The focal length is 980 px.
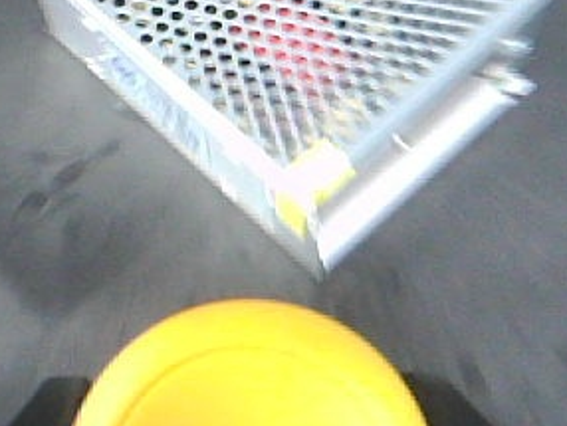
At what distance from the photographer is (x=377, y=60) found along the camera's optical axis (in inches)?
11.28

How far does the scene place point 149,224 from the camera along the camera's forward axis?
30.3 centimetres

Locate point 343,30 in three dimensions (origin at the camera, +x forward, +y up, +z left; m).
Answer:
(0.289, 0.054, -0.018)

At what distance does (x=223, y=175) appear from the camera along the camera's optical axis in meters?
0.30

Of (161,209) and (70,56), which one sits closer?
(161,209)

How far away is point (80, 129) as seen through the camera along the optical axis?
12.61 inches

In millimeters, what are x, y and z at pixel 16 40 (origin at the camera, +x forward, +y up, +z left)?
(338, 60, 93)

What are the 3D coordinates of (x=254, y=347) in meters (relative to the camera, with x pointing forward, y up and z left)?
(0.104, -0.014, 0.003)

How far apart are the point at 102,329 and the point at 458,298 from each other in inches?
4.14

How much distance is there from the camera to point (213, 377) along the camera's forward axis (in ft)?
0.34

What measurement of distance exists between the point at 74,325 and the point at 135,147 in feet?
0.21

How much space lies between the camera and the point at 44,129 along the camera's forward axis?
320 mm

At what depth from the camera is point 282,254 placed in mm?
298

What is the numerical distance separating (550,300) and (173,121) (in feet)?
0.41

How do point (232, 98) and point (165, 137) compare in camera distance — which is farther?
point (165, 137)

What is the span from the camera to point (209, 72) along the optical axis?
0.930 ft

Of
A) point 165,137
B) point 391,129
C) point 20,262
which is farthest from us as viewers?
point 165,137

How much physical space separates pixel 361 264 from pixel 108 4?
0.360ft

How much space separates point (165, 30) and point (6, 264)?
8.6 cm

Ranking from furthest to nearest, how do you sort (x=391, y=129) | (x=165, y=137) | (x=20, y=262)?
(x=165, y=137), (x=20, y=262), (x=391, y=129)

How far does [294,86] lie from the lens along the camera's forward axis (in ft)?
0.92

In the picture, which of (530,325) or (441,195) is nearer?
(530,325)

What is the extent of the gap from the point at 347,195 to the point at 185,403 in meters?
0.19
